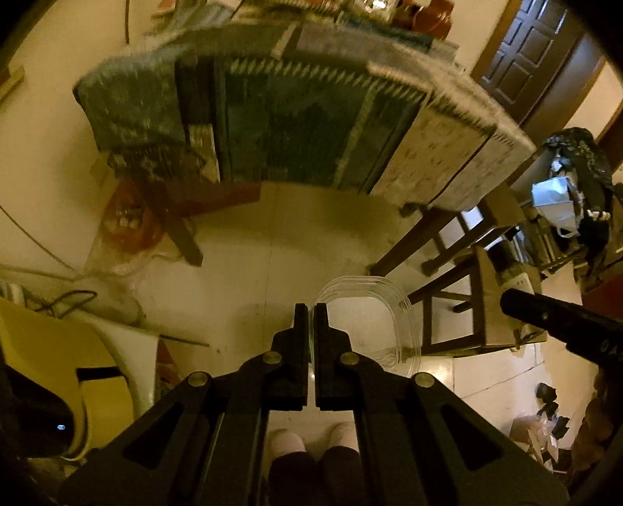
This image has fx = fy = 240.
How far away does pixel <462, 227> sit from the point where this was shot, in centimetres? 95.6 centimetres
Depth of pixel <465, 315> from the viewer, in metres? 0.924 metres
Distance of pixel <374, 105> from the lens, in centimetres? 24.8 centimetres
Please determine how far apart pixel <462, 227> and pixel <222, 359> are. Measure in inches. 44.1 inches
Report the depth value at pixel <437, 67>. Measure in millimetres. 291 millimetres
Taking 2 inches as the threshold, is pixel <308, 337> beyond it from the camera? yes
